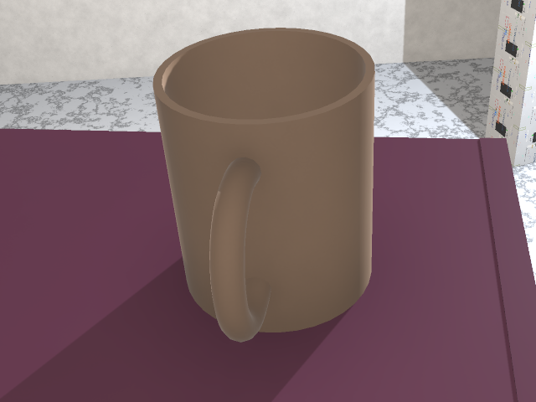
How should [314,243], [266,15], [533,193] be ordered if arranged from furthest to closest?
[266,15] → [533,193] → [314,243]

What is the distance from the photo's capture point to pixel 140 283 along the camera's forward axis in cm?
28.8

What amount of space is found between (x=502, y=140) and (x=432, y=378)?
0.16 meters

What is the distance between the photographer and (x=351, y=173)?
0.774 ft

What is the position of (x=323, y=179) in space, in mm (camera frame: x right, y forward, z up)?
(17, 228, 7)

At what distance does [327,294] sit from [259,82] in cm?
8.6

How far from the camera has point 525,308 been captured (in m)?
0.26

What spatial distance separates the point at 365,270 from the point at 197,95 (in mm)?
90

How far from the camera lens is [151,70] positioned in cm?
361.6

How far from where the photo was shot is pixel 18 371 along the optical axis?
25.4 centimetres

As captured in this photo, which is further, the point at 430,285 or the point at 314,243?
the point at 430,285

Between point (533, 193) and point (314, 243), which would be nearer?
point (314, 243)

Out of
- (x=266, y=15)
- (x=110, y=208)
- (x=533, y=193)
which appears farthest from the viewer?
(x=266, y=15)

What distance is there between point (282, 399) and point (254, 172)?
3.01 inches

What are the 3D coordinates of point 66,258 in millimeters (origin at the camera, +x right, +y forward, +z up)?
(-84, 304, -24)

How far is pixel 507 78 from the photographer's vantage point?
104.12 inches

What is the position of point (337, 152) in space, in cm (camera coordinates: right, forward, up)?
(2.2, 22.6, 1.5)

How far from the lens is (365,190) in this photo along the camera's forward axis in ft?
0.82

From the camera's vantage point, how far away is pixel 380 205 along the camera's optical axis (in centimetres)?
32.0

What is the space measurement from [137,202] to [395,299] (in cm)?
13.0

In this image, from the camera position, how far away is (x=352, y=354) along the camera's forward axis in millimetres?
250

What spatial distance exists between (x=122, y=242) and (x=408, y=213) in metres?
0.12
